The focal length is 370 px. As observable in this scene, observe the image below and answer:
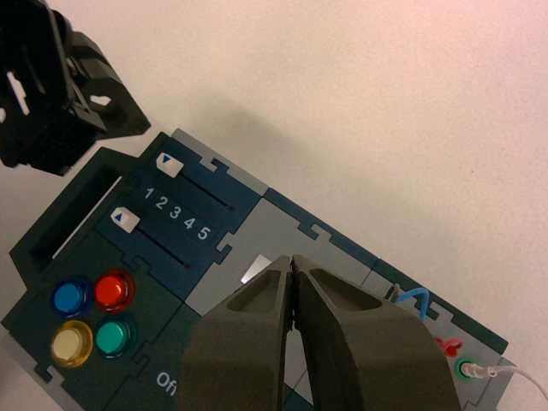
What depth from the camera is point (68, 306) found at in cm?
26.6

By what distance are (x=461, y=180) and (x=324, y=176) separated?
13.5 cm

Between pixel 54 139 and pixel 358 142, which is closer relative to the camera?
pixel 54 139

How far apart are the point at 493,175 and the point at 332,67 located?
8.12 inches

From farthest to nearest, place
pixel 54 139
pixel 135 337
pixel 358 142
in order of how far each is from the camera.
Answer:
1. pixel 358 142
2. pixel 135 337
3. pixel 54 139

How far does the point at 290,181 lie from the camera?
37.9 centimetres

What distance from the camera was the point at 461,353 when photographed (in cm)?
23.8

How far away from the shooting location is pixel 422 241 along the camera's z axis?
0.346 meters

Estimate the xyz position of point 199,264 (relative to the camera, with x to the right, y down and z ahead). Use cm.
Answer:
(-5.6, 4.4, 27.4)

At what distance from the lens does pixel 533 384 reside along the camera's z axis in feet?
0.985

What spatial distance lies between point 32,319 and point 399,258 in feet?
1.029

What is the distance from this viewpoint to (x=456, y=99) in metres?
0.390

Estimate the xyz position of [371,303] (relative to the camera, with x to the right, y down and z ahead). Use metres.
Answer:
(0.021, 0.021, 0.080)

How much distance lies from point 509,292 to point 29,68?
392 millimetres

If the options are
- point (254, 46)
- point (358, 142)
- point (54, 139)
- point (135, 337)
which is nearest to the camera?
point (54, 139)

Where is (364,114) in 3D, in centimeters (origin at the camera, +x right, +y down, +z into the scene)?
(9.8, -9.9, 39.5)

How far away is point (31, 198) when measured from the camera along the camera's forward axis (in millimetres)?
404

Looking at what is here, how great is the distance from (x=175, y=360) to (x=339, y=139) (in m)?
0.263

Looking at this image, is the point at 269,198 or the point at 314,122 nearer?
the point at 269,198

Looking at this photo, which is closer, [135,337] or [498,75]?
[135,337]

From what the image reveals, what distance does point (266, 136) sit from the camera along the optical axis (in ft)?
1.306

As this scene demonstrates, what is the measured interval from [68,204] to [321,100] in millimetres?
275

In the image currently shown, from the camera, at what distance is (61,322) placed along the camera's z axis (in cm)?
27.4
